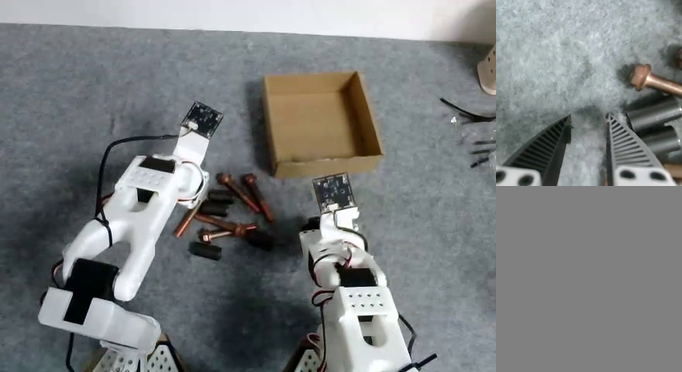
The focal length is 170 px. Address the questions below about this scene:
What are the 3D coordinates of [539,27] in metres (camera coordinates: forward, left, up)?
(0.139, 0.040, 0.052)

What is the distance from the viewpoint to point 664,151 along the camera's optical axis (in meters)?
0.12

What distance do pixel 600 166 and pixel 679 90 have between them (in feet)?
0.26

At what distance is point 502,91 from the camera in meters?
0.14

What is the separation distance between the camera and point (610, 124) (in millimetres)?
112

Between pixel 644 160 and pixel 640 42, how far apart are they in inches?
3.35

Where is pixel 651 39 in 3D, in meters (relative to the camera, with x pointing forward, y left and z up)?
(0.131, -0.045, 0.039)

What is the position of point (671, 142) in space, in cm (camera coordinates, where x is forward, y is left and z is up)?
(11.8, -5.4, -3.2)

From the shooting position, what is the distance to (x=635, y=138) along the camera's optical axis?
9.8cm

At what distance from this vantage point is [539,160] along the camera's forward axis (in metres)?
0.09

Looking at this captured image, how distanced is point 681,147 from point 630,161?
0.07 metres

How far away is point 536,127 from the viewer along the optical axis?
14.0cm

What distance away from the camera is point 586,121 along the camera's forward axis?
0.449 feet

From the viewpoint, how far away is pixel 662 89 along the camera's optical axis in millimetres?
125

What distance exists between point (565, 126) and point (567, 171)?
0.161ft

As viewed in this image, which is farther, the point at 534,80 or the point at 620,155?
the point at 534,80

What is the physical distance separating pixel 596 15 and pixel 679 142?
10.7cm

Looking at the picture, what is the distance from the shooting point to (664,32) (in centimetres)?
13.0

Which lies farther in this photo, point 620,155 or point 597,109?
point 597,109

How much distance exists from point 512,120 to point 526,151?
0.199 ft
